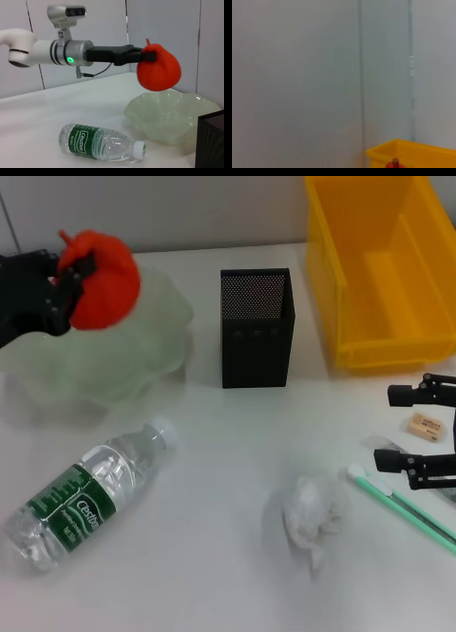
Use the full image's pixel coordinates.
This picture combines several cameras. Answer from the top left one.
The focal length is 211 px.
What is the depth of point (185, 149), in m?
0.438
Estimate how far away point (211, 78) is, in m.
0.619
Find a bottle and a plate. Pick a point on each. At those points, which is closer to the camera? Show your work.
Bottle: at (101, 147), depth ≈ 40.5 cm
Plate: at (168, 119), depth ≈ 56.2 cm
Depths: 40.5 < 56.2
Closer to the camera: bottle
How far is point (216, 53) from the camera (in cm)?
58.3
